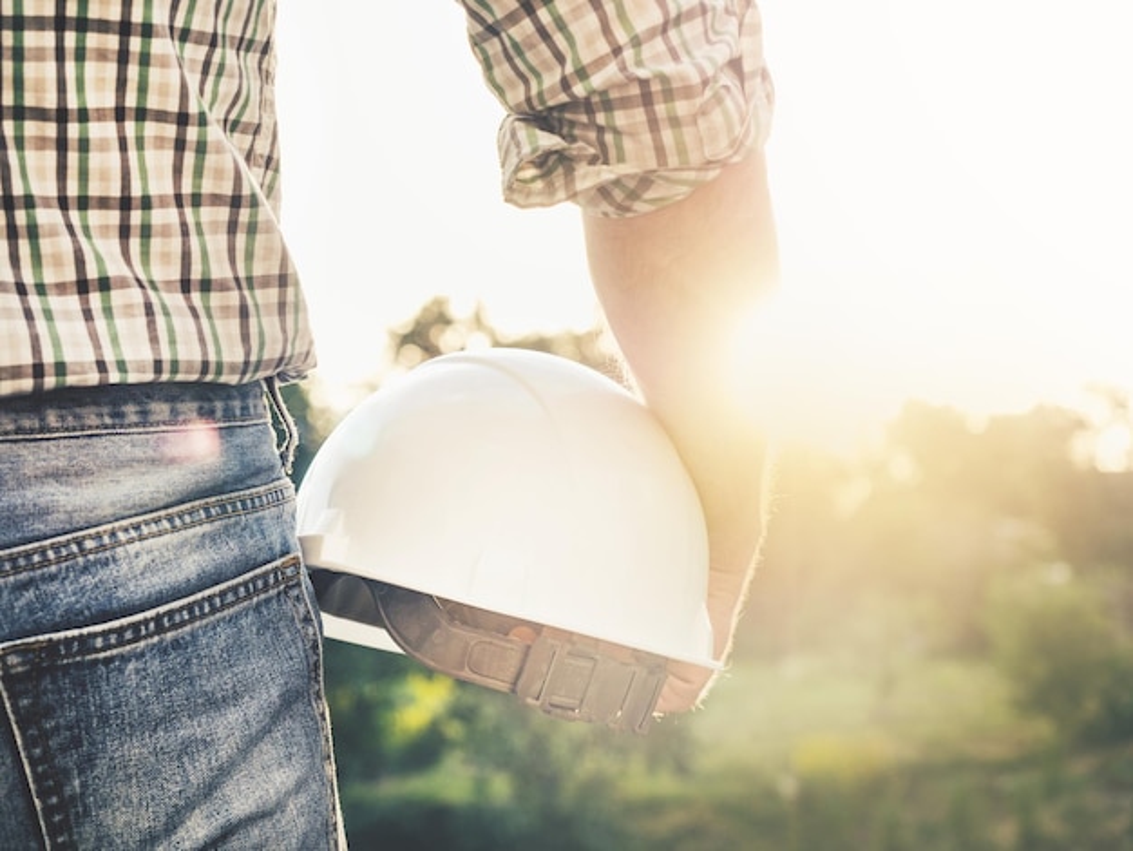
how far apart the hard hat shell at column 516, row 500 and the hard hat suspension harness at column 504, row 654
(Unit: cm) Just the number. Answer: 9.9
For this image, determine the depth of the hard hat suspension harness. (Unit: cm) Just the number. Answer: 125.0
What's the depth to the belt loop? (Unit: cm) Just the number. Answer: 112.2
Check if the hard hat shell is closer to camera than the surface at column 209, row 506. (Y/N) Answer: N
